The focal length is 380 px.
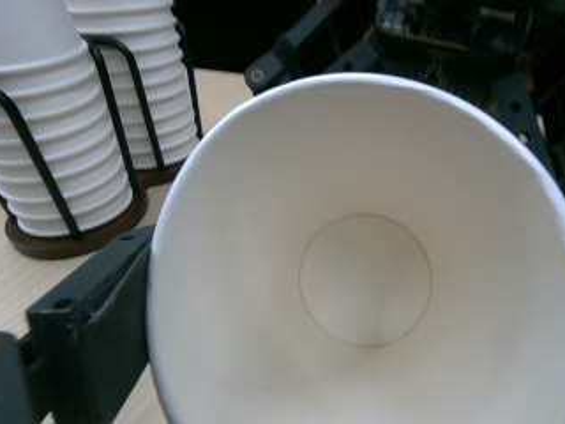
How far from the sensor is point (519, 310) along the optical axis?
0.071 metres

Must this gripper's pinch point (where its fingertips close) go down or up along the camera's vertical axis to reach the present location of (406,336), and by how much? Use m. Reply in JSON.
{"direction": "down", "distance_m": 0.028}

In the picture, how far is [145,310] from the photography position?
0.250ft

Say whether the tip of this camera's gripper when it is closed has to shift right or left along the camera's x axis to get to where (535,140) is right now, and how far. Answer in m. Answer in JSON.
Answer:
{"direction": "right", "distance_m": 0.049}

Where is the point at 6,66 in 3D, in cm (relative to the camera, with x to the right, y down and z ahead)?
(-15.5, -8.2, 22.5)

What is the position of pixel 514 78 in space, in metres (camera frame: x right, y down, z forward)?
(0.062, -0.036, 0.098)

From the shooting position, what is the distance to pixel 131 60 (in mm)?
298

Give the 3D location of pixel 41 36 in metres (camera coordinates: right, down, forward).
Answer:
(-0.140, -0.102, 0.231)

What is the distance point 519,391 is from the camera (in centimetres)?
6.7

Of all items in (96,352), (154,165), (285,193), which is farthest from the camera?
(154,165)

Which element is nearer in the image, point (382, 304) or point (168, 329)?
point (168, 329)

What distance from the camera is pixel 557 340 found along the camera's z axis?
6.3 cm

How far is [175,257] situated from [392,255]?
5.9cm

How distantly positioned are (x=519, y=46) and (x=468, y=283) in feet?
0.202

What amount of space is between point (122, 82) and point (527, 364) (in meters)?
0.322

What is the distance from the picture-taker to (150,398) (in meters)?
0.202

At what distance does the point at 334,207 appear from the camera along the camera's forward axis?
10.1cm

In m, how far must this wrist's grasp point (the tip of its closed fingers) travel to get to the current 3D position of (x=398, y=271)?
0.019

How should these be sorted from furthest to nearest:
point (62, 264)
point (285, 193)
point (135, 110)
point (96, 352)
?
point (135, 110), point (62, 264), point (285, 193), point (96, 352)

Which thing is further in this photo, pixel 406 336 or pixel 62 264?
pixel 62 264

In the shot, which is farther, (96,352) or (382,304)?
(382,304)

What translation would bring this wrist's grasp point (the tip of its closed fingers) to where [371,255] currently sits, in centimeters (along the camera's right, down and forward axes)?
(0.8, 0.5, -0.5)

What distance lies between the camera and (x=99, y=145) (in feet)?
0.915

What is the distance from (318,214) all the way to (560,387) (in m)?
0.063

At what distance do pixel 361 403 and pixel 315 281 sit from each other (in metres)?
0.037

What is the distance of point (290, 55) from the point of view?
134 mm

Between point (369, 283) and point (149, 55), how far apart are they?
0.915ft
